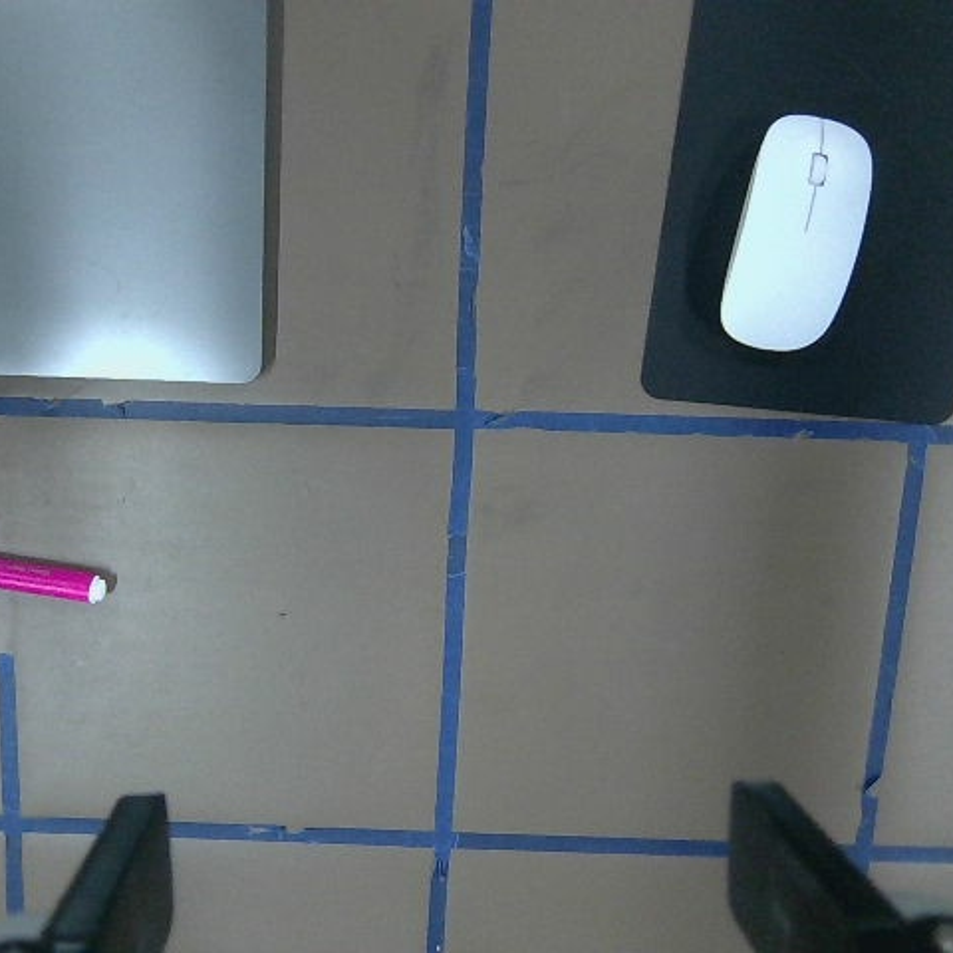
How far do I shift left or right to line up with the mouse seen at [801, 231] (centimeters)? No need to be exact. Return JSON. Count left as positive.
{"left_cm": -19}
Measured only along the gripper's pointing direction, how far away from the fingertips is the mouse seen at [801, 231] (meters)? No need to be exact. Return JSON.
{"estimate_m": 0.30}
